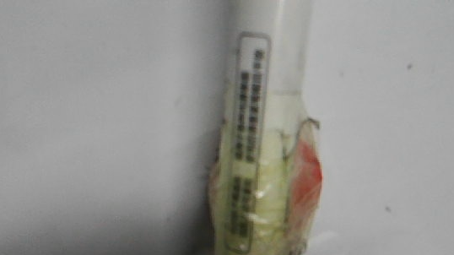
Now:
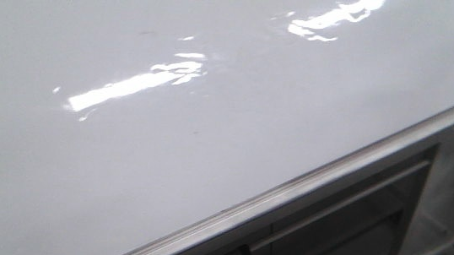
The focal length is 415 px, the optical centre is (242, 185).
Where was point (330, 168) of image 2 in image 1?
out of view
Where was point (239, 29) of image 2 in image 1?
out of view
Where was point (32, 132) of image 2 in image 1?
out of view
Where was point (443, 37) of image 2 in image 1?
out of view
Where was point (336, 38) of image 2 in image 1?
out of view
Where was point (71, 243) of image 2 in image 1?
out of view
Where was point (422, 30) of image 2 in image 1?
out of view
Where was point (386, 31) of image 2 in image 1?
out of view
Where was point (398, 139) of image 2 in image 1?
out of view
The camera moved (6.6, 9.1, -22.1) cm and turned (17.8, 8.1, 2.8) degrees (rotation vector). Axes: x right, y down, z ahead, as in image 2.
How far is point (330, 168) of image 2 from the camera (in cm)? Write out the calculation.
Match in image 1: out of view, so can't triangulate
Depth by eye ≈ 41.3 cm
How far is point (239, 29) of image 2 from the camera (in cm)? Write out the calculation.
Match in image 1: out of view, so can't triangulate
Depth by eye ≈ 35.6 cm
